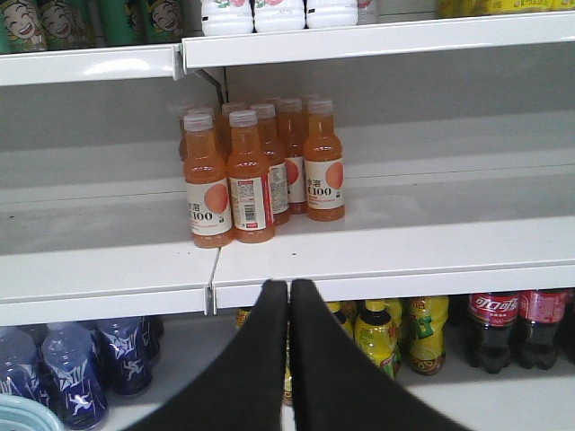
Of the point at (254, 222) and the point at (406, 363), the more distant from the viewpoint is the point at (406, 363).
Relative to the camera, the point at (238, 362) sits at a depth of eight centimetres.
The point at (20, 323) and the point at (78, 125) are forty-one centimetres apart.
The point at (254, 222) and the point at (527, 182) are fifty-four centimetres apart.
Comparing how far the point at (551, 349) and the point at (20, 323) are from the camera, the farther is the point at (551, 349).
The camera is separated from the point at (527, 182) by eighty-five centimetres.
